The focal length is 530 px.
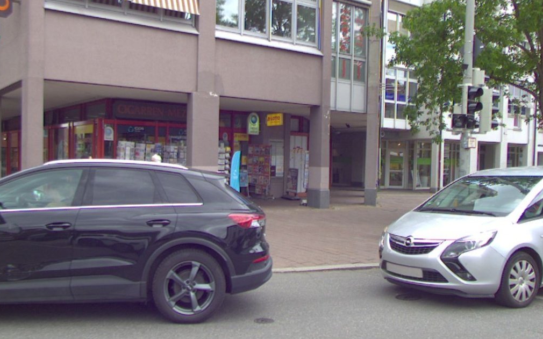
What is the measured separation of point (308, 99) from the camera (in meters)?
17.3

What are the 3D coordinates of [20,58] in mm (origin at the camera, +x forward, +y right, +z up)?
(12530, -6052, 2568)

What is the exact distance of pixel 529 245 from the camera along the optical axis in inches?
262

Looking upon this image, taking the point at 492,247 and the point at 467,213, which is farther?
the point at 467,213

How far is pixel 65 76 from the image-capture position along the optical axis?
12546mm

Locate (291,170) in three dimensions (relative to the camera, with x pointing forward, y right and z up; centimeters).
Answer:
(2073, 74, -2)

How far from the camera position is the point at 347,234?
11.9m

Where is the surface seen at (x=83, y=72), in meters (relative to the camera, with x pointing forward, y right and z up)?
(12.76, -4.59, 2.27)

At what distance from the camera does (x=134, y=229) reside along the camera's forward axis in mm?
5221

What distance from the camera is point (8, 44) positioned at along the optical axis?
1364 centimetres

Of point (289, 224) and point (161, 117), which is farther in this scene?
point (161, 117)

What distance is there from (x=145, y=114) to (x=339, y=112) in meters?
8.19

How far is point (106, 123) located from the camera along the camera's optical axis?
1717cm

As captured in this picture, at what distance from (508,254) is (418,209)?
155 cm

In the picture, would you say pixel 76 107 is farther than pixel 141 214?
Yes

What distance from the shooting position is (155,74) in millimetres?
13943

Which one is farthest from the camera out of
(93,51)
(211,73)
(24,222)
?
(211,73)

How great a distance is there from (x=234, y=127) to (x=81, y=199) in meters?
15.1

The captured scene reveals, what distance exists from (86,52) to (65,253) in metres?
8.89

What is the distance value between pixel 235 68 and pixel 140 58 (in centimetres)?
301

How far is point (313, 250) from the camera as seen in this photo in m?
9.76

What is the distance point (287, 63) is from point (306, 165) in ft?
11.6

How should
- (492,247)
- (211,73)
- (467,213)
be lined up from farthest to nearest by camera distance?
1. (211,73)
2. (467,213)
3. (492,247)
